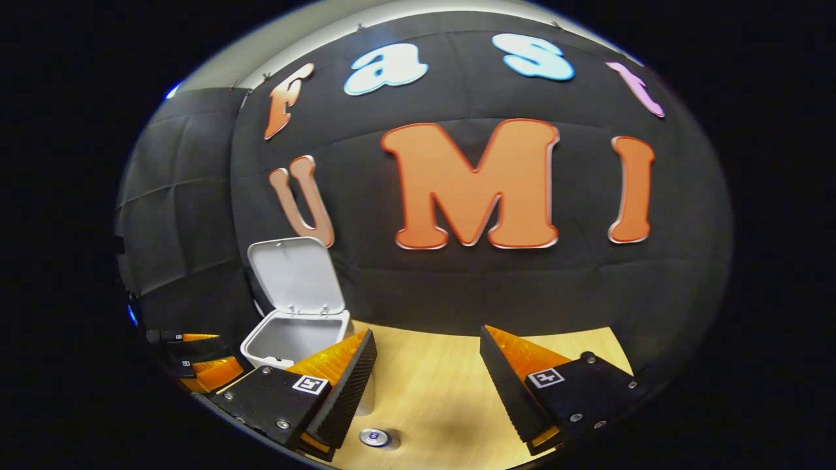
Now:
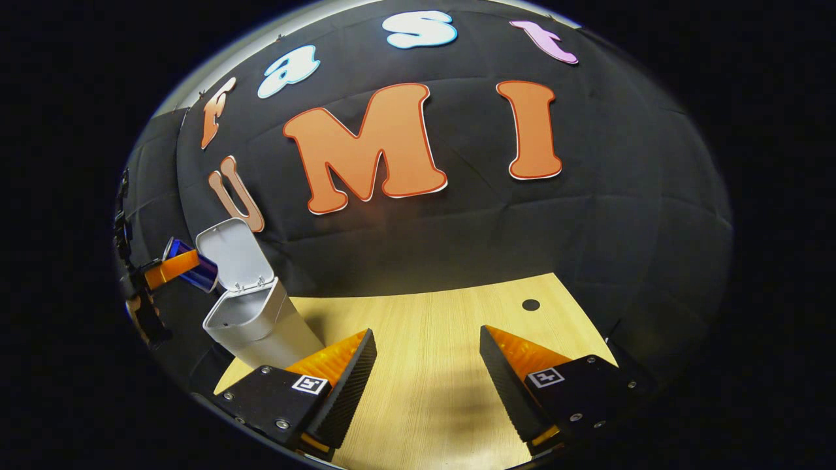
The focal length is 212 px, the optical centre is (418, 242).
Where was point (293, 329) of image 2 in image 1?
hidden
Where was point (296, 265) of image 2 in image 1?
[357, 290]
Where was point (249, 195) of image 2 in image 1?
[323, 206]
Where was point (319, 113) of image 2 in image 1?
[432, 131]
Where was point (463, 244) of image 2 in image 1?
[547, 299]
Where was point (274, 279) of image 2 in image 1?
[343, 312]
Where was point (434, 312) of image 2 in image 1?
hidden
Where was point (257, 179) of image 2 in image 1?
[333, 190]
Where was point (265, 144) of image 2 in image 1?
[352, 152]
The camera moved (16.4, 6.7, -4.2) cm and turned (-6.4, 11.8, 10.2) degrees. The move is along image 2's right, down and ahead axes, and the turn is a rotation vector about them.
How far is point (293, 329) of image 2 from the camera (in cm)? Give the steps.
Match in image 1: hidden, so can't triangulate
Depth ~ 46.7 cm
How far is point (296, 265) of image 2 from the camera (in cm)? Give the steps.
Match in image 1: (357, 290)
Lens distortion: too large to triangulate
Depth ~ 76.6 cm
